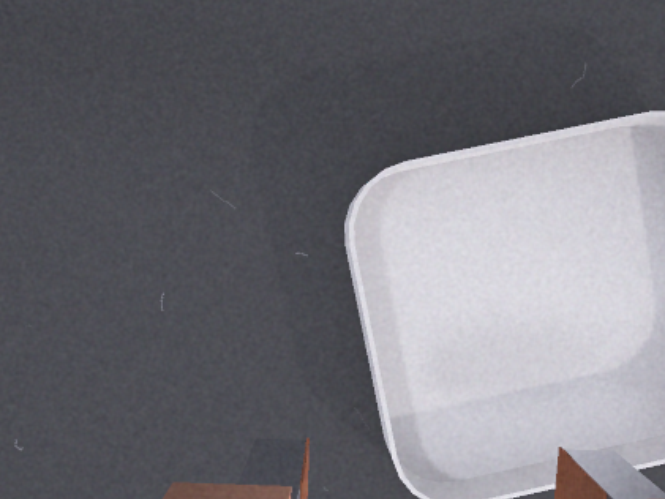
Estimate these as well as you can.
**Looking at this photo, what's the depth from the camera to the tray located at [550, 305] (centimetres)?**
26.8 cm

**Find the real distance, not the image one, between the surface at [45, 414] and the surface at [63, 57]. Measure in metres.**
0.157 m

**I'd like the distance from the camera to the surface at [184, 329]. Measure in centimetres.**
26.2 cm

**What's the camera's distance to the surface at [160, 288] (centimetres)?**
26.1 cm

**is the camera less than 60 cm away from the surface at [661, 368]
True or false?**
true

